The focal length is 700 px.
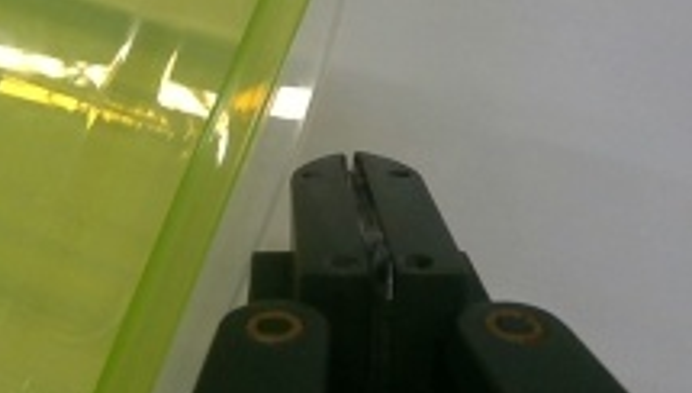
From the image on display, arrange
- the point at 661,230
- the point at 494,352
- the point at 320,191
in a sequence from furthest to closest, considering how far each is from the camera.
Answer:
the point at 661,230 > the point at 320,191 > the point at 494,352

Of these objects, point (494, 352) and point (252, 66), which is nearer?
point (494, 352)

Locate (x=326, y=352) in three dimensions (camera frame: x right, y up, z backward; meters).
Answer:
(-0.002, -0.015, -0.068)

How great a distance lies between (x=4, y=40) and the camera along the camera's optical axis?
6.54 inches

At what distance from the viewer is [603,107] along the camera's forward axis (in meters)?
0.15

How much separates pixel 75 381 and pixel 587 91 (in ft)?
0.40

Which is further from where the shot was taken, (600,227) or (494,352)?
(600,227)

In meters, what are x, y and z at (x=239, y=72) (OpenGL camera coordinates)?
(-0.024, 0.028, -0.156)

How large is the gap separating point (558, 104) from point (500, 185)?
0.069 feet

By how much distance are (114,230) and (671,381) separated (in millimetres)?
116

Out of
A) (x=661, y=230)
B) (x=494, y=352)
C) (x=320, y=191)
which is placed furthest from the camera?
(x=661, y=230)

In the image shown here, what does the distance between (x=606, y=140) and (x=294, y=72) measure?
0.216ft

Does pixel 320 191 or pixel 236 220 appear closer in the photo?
pixel 320 191

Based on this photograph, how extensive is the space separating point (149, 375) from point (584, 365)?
9.6 centimetres

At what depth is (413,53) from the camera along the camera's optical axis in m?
0.15

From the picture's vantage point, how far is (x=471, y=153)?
146 mm

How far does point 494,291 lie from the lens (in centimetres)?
13.9

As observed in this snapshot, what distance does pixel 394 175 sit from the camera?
110 mm

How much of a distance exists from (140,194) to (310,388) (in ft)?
0.34

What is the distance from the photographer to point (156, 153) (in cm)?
15.7

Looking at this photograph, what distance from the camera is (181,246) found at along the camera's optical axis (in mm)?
147

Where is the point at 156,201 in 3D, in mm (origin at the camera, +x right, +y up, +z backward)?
(-43, -1, -154)

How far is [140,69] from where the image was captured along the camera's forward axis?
16.2 cm
